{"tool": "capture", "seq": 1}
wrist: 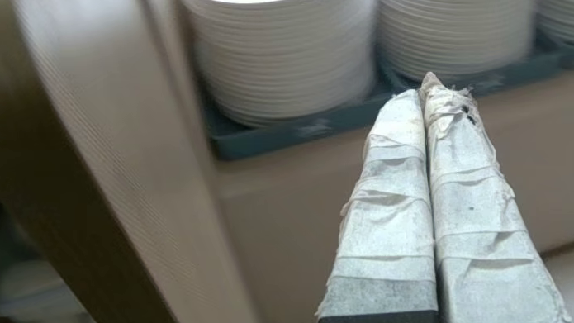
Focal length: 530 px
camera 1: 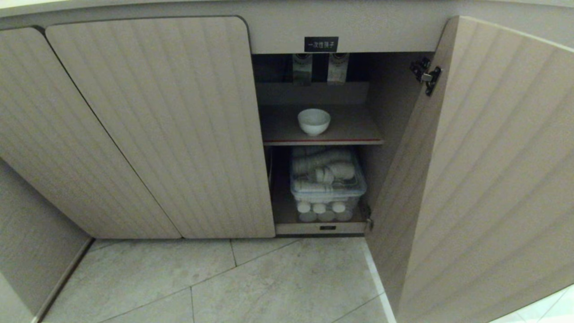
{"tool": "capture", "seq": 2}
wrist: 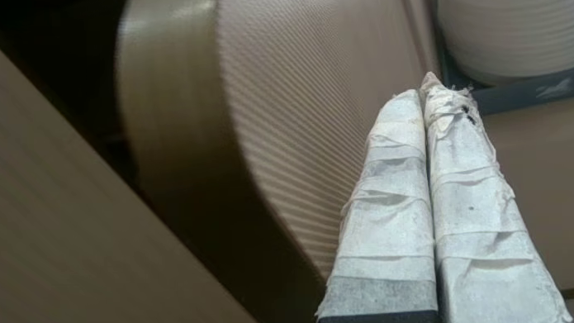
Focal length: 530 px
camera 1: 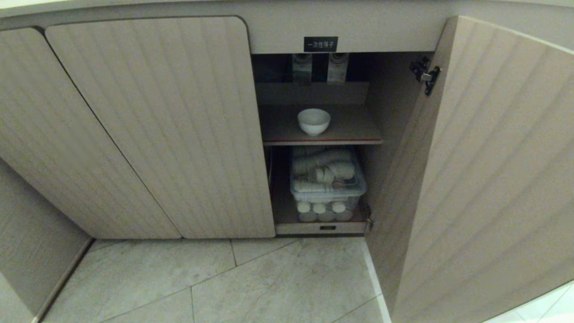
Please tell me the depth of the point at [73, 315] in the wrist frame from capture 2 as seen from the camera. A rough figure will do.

Its depth is about 104 cm.

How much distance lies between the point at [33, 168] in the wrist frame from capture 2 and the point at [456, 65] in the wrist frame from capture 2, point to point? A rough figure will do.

roughly 57 cm

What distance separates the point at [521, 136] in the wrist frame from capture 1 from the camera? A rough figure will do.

74 cm or so.

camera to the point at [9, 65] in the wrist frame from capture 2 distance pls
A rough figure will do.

61 cm from the camera.

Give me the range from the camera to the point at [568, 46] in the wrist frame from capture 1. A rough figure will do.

That's 75 cm.

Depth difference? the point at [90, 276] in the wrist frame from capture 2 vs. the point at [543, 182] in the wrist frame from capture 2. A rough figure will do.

Approximately 28 cm.

